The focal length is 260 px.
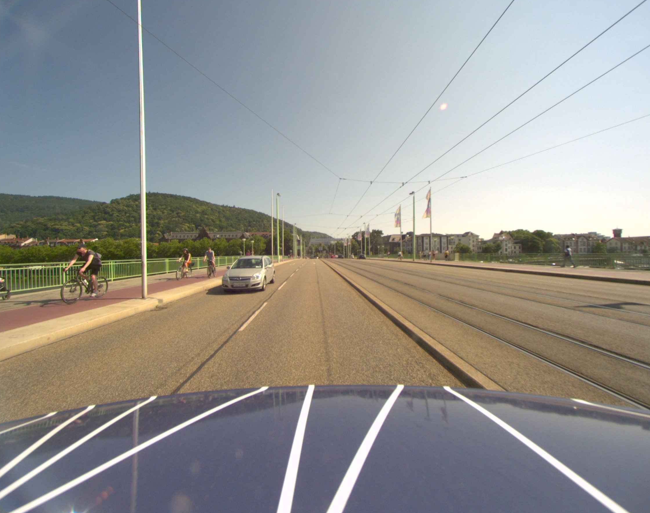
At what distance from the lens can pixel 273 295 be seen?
10.4 m

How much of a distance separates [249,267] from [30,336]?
8.23m

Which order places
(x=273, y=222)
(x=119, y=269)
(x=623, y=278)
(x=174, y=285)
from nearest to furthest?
(x=174, y=285) → (x=119, y=269) → (x=623, y=278) → (x=273, y=222)

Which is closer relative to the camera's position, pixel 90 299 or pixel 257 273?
pixel 90 299

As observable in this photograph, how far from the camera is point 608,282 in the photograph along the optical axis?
13921 millimetres

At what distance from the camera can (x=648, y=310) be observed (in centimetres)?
686

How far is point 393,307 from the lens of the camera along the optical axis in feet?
24.0

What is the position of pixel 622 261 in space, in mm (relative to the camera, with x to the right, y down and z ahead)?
(19244, 305, 18097)

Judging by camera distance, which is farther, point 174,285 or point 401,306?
point 174,285

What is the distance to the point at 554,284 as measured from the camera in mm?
13145

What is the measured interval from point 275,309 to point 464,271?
61.1ft

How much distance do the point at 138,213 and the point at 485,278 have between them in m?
17.3

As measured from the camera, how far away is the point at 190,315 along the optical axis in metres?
7.21

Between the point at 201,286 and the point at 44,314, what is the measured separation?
558 centimetres

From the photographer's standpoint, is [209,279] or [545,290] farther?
[209,279]

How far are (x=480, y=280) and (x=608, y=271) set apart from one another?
9389mm

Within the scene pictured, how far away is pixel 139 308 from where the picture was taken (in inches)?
291

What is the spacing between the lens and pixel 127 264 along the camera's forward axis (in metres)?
13.7

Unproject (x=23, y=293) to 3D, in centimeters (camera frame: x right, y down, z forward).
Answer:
(-1043, 128, 858)

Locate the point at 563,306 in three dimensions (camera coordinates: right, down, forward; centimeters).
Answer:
(638, 135, 741)

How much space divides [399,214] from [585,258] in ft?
93.9

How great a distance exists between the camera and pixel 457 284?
11.9 m

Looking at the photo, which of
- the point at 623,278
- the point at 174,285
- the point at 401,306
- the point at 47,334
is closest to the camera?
the point at 47,334
